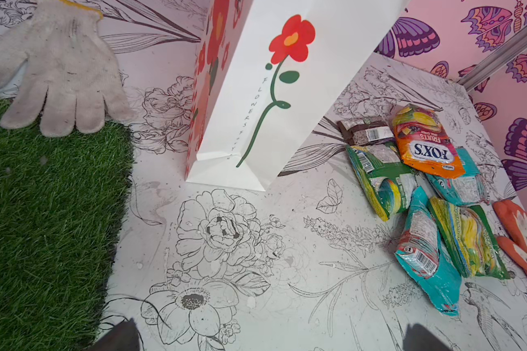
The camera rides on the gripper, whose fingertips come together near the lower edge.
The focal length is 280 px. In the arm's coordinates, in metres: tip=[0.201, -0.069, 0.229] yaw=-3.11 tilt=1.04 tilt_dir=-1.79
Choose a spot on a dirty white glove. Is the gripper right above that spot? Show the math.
Dirty white glove: at (73, 76)
Going straight down, the gripper lands at: (177, 349)
Error right in the image ≈ -0.167 m
Error up in the image ≈ 0.273 m
Image right, in the arm's axes = (cos(yaw), sin(yaw)) = (cos(-3.11), sin(-3.11)) = (-1.000, -0.032)
Image up, in the arm's axes = (-sin(yaw), cos(yaw)) = (0.032, -1.000)
Move = error right * image right + error up * image up = -0.167 * (-1.000, -0.032) + 0.273 * (0.032, -1.000) = (0.176, -0.268) m
Goal = tip + move = (0.201, -0.069) + (0.176, -0.268) = (0.377, -0.337) m
Distance to move = sqrt(0.176^2 + (-0.268)^2) = 0.321 m
Lined up (within 0.02 m)? 0.321 >= 0.02, so no
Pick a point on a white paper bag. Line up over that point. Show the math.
White paper bag: at (307, 3)
Going straight down, the gripper lands at: (177, 349)
Error right in the image ≈ 0.027 m
Error up in the image ≈ 0.192 m
Image right, in the arm's axes = (cos(yaw), sin(yaw)) = (cos(-3.11), sin(-3.11)) = (-1.000, -0.032)
Image up, in the arm's axes = (-sin(yaw), cos(yaw)) = (0.032, -1.000)
Move = error right * image right + error up * image up = 0.027 * (-1.000, -0.032) + 0.192 * (0.032, -1.000) = (-0.021, -0.193) m
Goal = tip + move = (0.201, -0.069) + (-0.021, -0.193) = (0.180, -0.262) m
Distance to move = sqrt((-0.021)^2 + (-0.193)^2) = 0.194 m
Lined up to begin with (within 0.02 m)? 0.194 >= 0.02, so no
